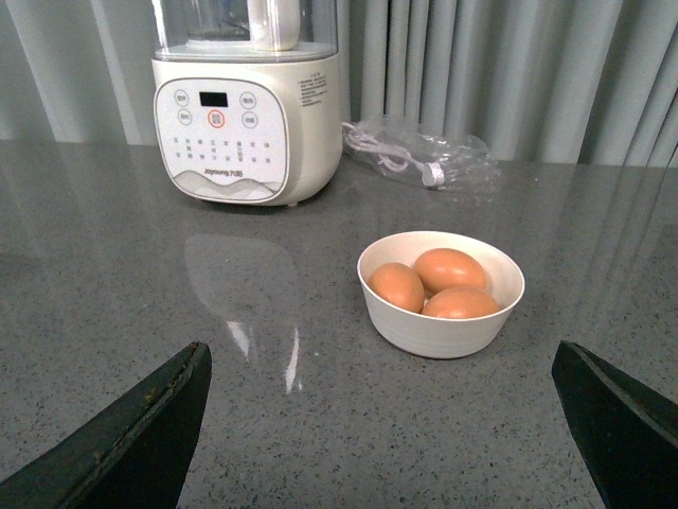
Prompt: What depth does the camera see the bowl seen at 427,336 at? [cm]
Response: 27.2 centimetres.

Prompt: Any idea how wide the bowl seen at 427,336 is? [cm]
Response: 10.6 centimetres.

